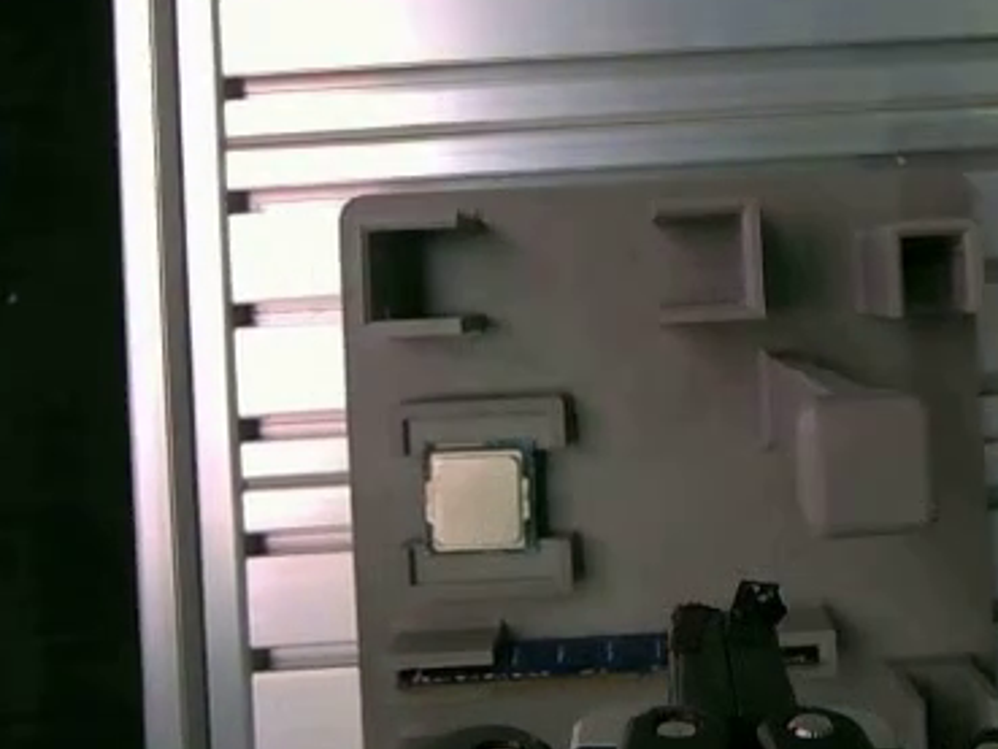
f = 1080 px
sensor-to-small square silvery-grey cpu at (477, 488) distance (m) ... 0.355
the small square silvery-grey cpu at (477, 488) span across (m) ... 0.035
